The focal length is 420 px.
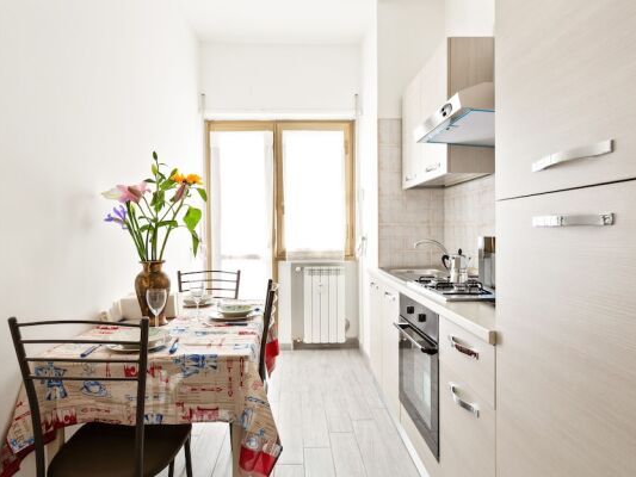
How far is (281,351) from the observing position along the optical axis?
423 cm

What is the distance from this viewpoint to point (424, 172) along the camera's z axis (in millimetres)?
2826

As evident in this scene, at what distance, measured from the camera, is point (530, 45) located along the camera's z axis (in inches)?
44.1

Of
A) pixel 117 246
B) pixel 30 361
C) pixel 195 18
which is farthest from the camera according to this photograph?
pixel 195 18

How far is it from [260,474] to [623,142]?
1300 millimetres

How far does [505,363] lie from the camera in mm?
1259

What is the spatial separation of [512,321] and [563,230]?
1.12 ft

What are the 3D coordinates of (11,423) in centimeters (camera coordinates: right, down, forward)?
(-100, 60, 134)

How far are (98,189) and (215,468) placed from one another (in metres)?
1.52

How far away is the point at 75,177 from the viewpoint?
1.81 metres

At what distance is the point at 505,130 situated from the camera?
4.14 feet

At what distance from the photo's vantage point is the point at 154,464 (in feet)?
4.33

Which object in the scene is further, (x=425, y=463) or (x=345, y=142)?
(x=345, y=142)

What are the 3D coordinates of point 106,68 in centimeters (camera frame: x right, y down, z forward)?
(-108, -87, 213)

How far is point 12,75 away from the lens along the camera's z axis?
54.3 inches

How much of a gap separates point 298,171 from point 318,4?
1494mm

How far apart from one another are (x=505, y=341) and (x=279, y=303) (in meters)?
3.16

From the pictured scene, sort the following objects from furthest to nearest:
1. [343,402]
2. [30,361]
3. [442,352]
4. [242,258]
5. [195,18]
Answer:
[242,258]
[195,18]
[343,402]
[442,352]
[30,361]

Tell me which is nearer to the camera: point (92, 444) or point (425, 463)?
point (92, 444)

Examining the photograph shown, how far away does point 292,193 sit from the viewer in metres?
4.26

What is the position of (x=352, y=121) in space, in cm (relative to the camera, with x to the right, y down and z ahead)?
(35, -120, 436)

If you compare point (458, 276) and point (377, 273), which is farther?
point (377, 273)

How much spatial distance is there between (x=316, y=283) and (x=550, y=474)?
10.6 feet
